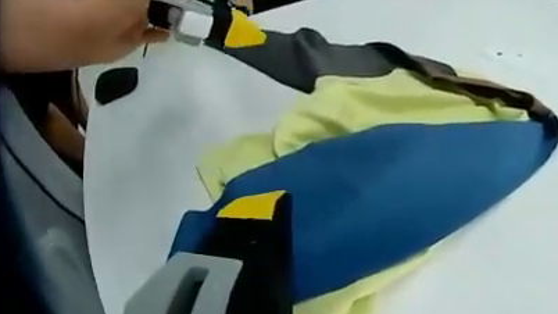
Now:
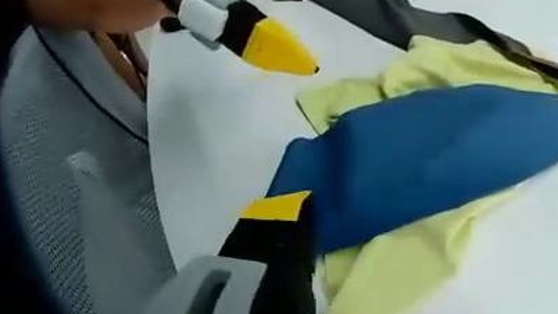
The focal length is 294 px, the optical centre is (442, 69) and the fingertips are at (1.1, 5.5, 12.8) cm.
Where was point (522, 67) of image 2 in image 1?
[448, 92]
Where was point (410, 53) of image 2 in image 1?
[308, 99]
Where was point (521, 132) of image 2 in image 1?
[443, 173]
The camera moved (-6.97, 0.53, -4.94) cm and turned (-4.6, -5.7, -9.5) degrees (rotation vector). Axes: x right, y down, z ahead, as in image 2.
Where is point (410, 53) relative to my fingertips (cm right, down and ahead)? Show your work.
Match in image 1: (308, 99)
Lens distortion: too large to triangulate
Depth ≈ 32.0 cm
Right of the camera = (x - centre x) * depth / focal length = (410 - 442) * 32.0 / 294 = -3.5 cm
Down from the camera = (y - centre y) * depth / focal length = (53 - 69) * 32.0 / 294 = -1.7 cm
From the fingertips = (right, down, depth) - fingertips = (-3.5, -1.7, 32.0) - (1.1, 5.5, 12.8) = (-4.6, -7.2, 19.2) cm
Between the fingers? no
